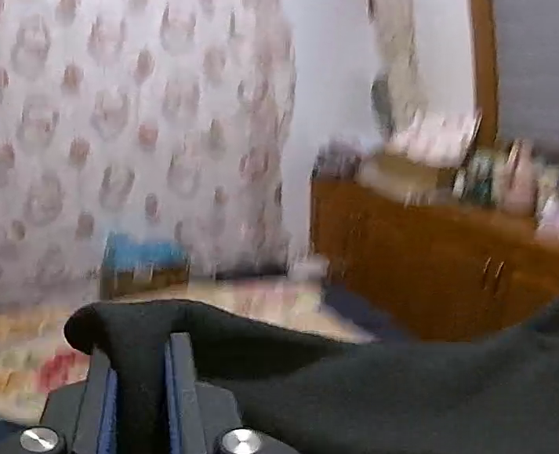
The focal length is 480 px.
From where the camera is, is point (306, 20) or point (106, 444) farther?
point (306, 20)

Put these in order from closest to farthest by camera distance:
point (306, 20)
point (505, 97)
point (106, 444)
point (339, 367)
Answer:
point (106, 444), point (339, 367), point (505, 97), point (306, 20)

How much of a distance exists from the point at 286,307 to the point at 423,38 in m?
1.408

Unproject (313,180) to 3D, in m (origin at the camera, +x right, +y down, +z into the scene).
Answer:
(0.166, -0.214, 2.289)

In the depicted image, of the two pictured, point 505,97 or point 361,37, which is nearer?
point 505,97

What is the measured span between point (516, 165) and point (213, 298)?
116.1cm

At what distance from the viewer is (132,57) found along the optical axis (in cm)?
179.9

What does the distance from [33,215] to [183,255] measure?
0.649 metres

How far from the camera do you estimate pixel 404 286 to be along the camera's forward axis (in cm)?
184.7

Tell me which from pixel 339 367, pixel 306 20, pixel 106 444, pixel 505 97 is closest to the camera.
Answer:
pixel 106 444

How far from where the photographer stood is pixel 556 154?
1.645 meters

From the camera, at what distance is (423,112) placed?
6.845 feet

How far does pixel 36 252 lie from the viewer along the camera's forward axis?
69.25 inches

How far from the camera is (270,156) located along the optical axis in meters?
2.142

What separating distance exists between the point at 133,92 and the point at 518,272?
1.553 meters

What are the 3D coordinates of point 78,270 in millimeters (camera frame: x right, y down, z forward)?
(-816, 182, 1858)

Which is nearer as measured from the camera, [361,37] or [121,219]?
[121,219]

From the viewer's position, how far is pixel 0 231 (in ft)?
5.482

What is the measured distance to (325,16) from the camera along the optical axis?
2.165 m

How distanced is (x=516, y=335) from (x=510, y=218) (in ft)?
5.027

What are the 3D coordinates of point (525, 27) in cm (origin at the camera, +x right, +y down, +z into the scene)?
(102.8, -75.8, 163.9)

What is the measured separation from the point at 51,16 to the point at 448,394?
192.0cm

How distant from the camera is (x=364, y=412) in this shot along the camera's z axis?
5.51 inches
